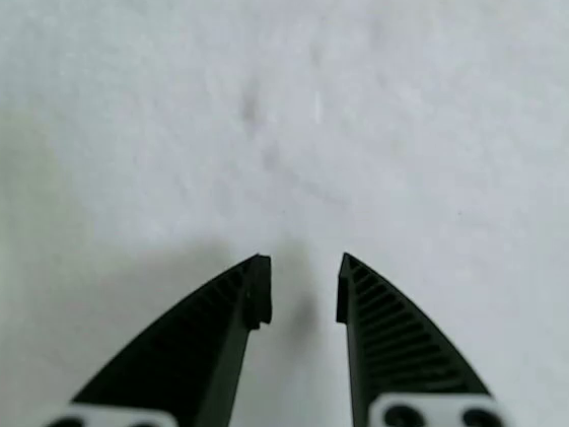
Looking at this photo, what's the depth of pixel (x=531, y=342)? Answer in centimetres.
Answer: 13.0
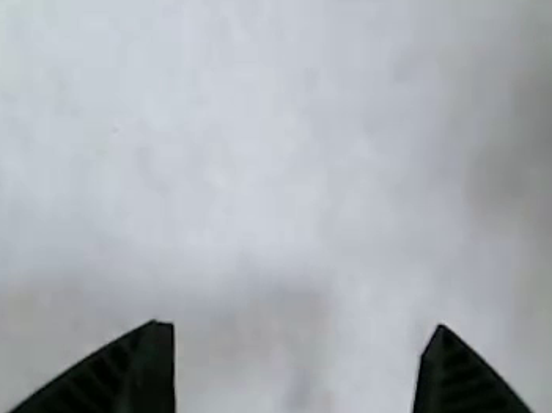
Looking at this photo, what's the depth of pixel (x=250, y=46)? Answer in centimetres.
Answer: 16.6
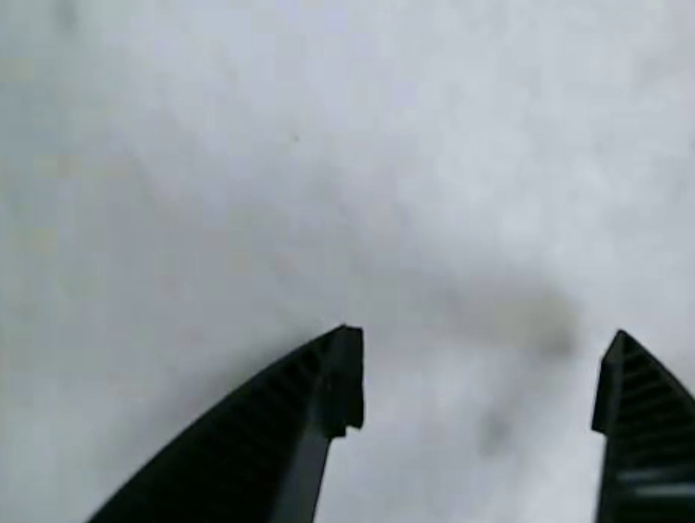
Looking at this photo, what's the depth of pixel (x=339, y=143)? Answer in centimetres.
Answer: 13.3
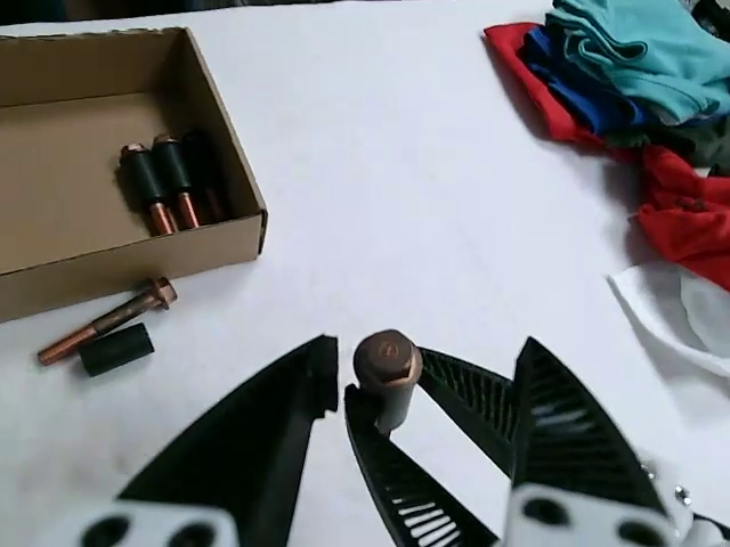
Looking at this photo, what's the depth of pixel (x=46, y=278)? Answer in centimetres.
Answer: 27.3
